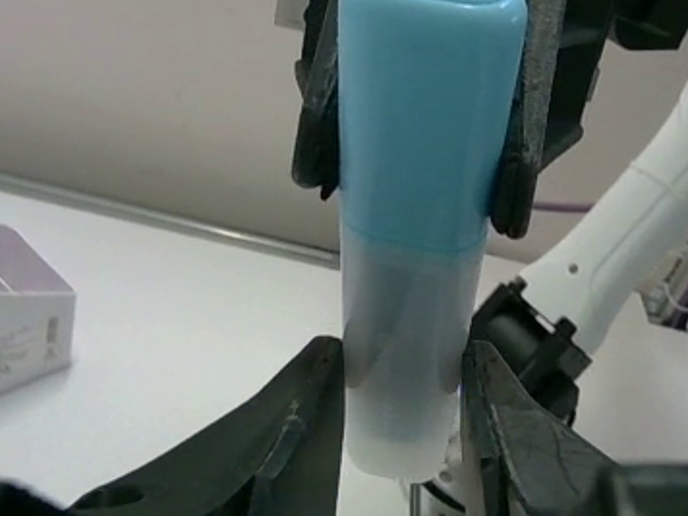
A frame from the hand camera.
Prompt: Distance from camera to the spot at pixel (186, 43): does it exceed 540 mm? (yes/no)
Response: yes

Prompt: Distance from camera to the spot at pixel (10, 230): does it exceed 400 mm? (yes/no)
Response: yes

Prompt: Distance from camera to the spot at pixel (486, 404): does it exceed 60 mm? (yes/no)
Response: yes

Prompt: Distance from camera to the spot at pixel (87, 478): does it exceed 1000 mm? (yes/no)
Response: no

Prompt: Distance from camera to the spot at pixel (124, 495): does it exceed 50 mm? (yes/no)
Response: yes

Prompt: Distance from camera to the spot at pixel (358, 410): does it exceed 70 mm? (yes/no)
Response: yes

